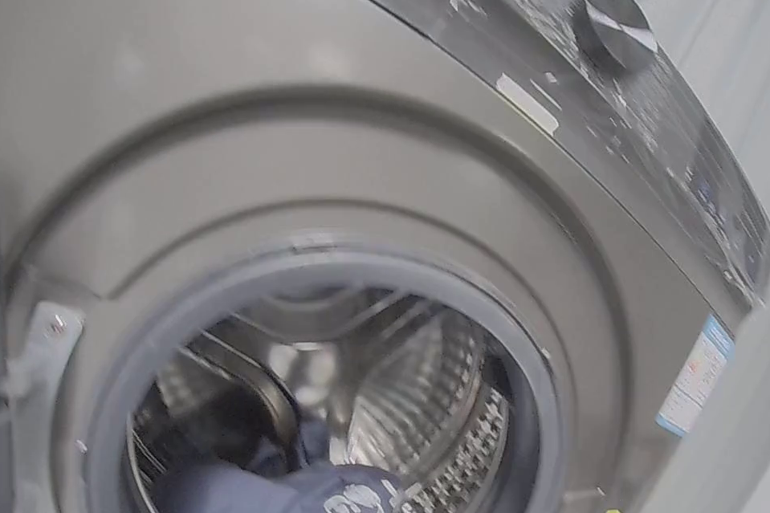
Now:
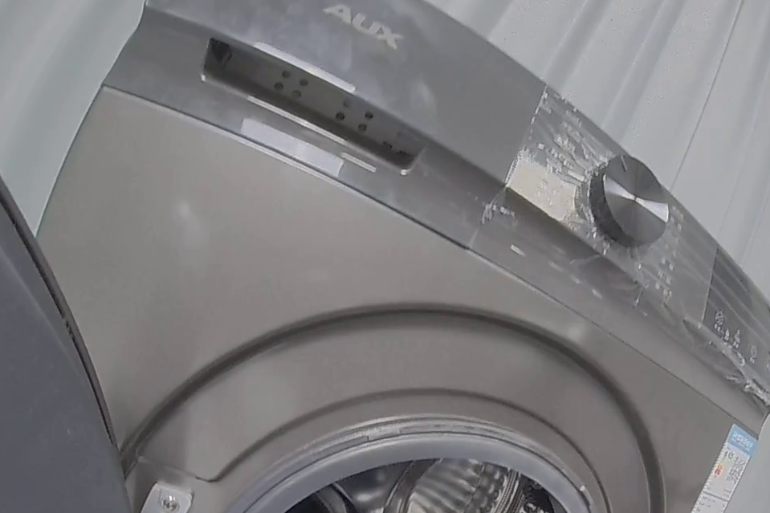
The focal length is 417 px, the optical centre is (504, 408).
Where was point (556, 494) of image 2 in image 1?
[516, 355]
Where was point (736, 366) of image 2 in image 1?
[719, 246]
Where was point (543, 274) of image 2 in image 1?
[515, 86]
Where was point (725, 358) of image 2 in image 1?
[708, 233]
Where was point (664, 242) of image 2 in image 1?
[650, 83]
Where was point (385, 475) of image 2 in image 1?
[330, 372]
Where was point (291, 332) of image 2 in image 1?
[216, 113]
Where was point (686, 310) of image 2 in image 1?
[670, 165]
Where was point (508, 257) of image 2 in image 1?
[477, 58]
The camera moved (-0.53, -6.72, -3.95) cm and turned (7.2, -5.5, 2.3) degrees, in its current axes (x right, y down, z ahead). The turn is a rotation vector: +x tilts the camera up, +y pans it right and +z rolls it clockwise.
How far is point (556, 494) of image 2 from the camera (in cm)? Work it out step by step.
In image 1: (516, 355)
Lens distortion: small
With the camera's turn undone = (516, 355) rotated by (-7.2, 5.5, -2.3) degrees = (555, 406)
Parallax in y = 406 - 494 = -88 px
Pixels from centre = 406 - 408 = -2 px
Depth = (focal length * move down - pixels from centre * move ahead) / parallax = (417 * (-6.72) - (-2) * (-3.95)) / (-88) = (-2802.24 - 7.9) / (-88) = -2810.14 / (-88) = 31.9 cm
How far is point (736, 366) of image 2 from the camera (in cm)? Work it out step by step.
In image 1: (719, 246)
Lens distortion: too large to triangulate
Depth ~ 35.0 cm
